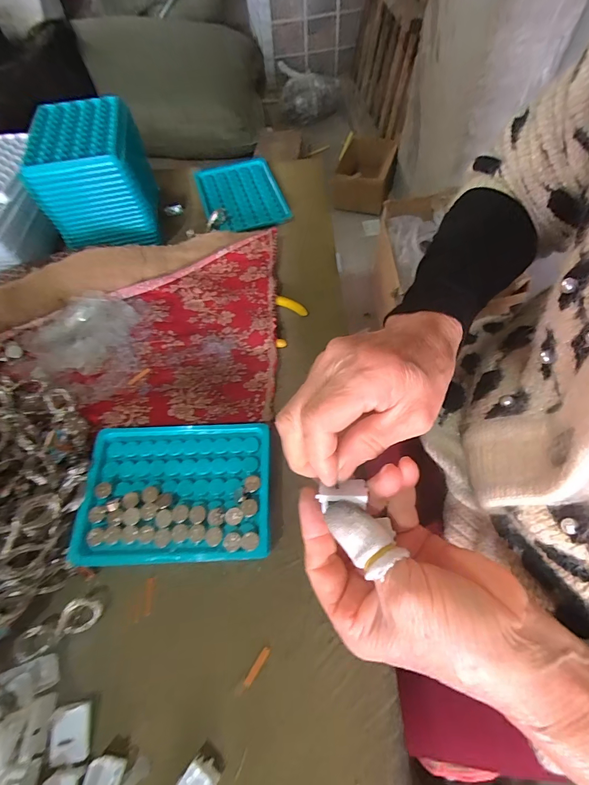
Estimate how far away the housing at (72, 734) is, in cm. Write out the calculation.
Opposite edges: (71, 703), (69, 766)
Actual span ≈ 3.6 cm
Span in the image = √((71 - 69)² + (766 - 703)²) = 63 px
Focal length ≈ 370 px
Depth = focal length × actual span / span in the image = 370 × 3.6 / 63 = 21.1 cm
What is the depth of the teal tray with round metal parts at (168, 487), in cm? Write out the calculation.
Opposite edges: (77, 509), (269, 509)
Actual span ≈ 14.0 cm
Span in the image = 269 - 77 = 192 px
Depth = focal length × actual span / span in the image = 370 × 14.0 / 192 = 27.0 cm
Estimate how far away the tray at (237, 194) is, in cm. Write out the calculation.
Opposite edges: (202, 205), (280, 188)
Actual span ≈ 10.0 cm
Span in the image = √((280 - 202)² + (205 - 188)²) = 80 px
Depth = focal length × actual span / span in the image = 370 × 10.0 / 80 = 46.2 cm
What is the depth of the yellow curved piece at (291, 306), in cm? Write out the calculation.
Opposite edges: (275, 298), (308, 313)
Actual span ≈ 3.6 cm
Span in the image = √((308 - 275)² + (313 - 298)²) = 36 px
Depth = focal length × actual span / span in the image = 370 × 3.6 / 36 = 37.0 cm
